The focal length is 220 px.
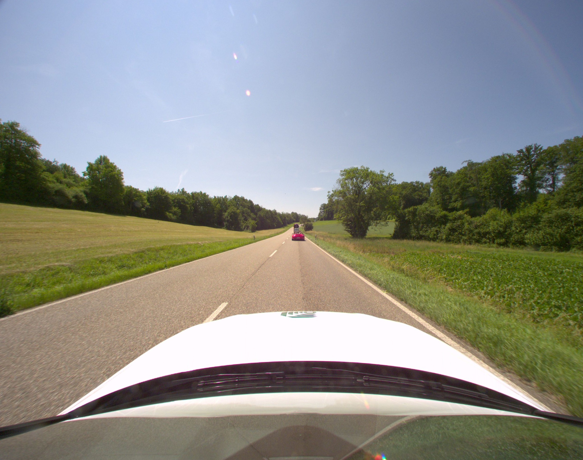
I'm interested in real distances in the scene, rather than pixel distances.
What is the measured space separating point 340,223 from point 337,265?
187 ft

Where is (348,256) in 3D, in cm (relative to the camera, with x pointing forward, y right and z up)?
(1186, 289, -148)

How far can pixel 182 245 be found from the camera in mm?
15464

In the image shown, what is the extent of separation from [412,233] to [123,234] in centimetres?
5581

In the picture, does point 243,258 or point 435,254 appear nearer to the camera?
point 243,258

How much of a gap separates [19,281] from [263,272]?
6.66 meters

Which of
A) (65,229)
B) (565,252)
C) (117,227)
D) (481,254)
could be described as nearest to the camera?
(65,229)

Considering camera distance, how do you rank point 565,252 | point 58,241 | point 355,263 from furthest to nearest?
point 565,252 > point 58,241 > point 355,263

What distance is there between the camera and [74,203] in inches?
2109

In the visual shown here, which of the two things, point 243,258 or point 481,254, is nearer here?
point 243,258

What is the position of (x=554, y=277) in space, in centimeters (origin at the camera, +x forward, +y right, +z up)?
(1271, 1509, -283)

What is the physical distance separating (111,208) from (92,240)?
72.7m

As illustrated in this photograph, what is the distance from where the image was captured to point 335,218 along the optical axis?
62.0 metres

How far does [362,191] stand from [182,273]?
58.9 meters

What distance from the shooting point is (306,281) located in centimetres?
656

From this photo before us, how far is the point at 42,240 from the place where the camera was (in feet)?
36.0

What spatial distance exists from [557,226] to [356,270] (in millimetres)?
44423

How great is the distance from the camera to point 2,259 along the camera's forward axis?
23.0 ft

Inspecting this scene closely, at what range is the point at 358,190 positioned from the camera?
60.4 metres

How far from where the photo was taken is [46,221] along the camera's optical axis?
21.5 metres

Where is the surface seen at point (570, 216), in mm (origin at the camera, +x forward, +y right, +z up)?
(31733, 40017, 1747)

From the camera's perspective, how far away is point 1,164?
3952cm
